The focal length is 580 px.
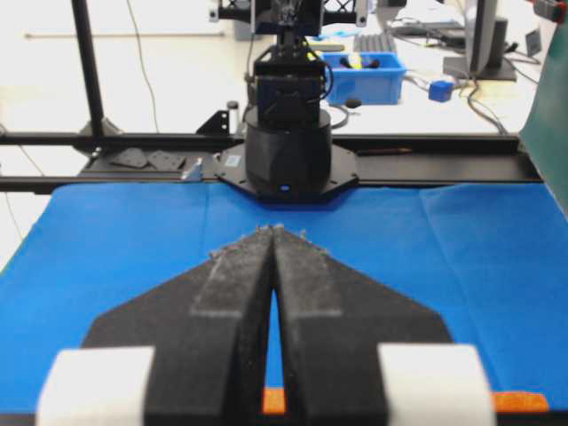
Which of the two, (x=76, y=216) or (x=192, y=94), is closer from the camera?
(x=76, y=216)

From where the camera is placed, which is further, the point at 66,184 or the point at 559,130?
the point at 66,184

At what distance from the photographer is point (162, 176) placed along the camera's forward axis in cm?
86.5

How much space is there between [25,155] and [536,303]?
778 millimetres

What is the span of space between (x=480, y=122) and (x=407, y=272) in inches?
41.05

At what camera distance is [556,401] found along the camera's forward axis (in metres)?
0.493

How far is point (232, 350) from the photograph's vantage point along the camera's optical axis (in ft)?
0.278

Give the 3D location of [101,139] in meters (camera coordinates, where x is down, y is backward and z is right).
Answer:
(-0.137, -0.966, -0.299)

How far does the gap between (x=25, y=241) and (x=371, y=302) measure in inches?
27.14

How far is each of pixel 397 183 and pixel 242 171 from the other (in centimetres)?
22.7

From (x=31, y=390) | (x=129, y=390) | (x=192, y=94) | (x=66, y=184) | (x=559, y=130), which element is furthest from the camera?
(x=192, y=94)

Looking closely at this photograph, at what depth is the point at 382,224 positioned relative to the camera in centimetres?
74.9

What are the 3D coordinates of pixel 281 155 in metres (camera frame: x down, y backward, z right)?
(-0.088, -0.776, 0.002)

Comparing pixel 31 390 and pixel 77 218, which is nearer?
pixel 31 390

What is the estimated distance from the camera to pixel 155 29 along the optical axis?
2.798 meters

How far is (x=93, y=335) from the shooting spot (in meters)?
0.082

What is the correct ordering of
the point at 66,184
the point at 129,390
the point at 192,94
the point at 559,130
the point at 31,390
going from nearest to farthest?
the point at 129,390
the point at 31,390
the point at 559,130
the point at 66,184
the point at 192,94

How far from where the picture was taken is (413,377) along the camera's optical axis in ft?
0.253

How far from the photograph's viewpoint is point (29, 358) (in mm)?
532

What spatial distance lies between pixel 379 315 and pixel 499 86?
75.22 inches

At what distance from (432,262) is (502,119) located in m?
1.036

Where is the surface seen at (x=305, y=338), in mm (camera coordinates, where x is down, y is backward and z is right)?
(17, -84, 4)

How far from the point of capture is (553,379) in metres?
0.515
